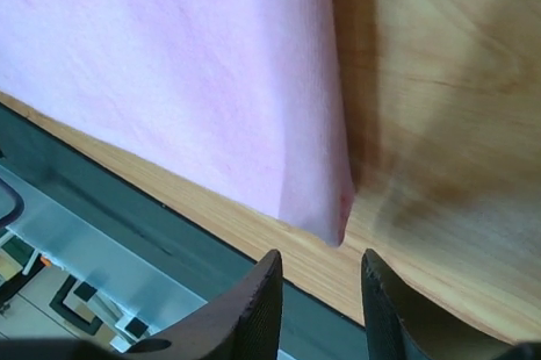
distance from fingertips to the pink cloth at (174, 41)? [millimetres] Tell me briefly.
Around 80 mm to the pink cloth.
